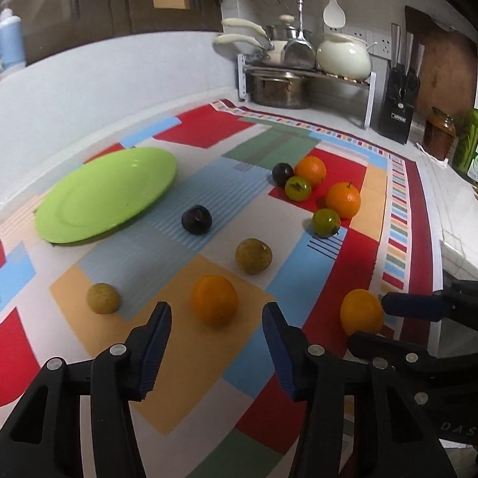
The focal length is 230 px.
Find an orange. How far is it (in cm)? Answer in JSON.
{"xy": [214, 300], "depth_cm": 13.8}
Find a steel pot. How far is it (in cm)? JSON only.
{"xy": [278, 90], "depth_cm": 49.7}
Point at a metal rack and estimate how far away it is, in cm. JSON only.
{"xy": [307, 74], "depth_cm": 42.2}
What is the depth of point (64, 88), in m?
0.249
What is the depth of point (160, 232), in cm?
22.1
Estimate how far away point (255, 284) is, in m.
0.174
